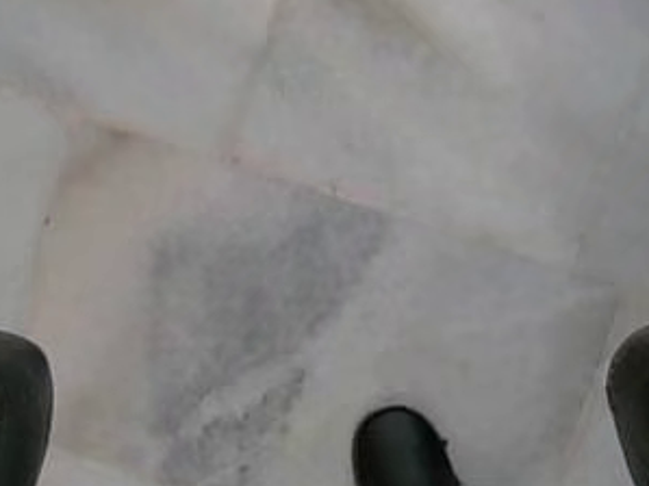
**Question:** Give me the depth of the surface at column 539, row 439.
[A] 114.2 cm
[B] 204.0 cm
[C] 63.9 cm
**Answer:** C

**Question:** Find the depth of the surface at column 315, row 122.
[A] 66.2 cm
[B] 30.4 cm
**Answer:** A

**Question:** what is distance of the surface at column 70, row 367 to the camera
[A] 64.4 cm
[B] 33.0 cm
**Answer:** A

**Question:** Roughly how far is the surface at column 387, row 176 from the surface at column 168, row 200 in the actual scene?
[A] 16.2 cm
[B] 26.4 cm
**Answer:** A

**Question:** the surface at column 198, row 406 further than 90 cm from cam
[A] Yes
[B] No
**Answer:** B

